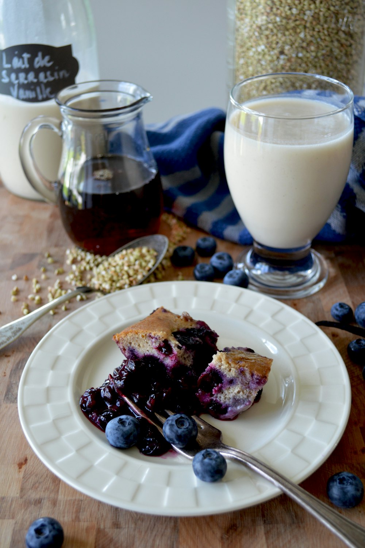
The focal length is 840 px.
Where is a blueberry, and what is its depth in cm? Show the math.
Location: (345, 490)
Edge pixels: (329, 479), (361, 500)
Size in the image = sqrt((361 - 329)^2 + (500 - 479)^2) = 38 px
Real size: about 1.9 cm
Distance from the camera = focal length * real size / size in the image = 840 * 1.9 / 38 = 42.0 cm
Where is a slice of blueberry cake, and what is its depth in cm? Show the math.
Location: (169, 340)
Edge pixels: (114, 336), (216, 345)
Size in the image = sqrt((216 - 114)^2 + (345 - 336)^2) = 102 px
Real size: about 5.7 cm
Distance from the camera = focal length * real size / size in the image = 840 * 5.7 / 102 = 46.9 cm
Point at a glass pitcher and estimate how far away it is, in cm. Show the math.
Location: (100, 166)
Edge pixels: (87, 82), (112, 251)
Size in the image = sqrt((112 - 87)^2 + (251 - 82)^2) = 171 px
Real size: about 12.1 cm
Distance from the camera = focal length * real size / size in the image = 840 * 12.1 / 171 = 59.4 cm
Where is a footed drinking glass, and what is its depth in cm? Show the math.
Location: (286, 173)
Edge pixels: (280, 298), (293, 73)
Size in the image = sqrt((293 - 280)^2 + (298 - 73)^2) = 225 px
Real size: about 14.6 cm
Distance from the camera = focal length * real size / size in the image = 840 * 14.6 / 225 = 54.5 cm
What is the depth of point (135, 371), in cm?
46.3
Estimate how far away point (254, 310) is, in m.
0.523
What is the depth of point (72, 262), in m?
0.613
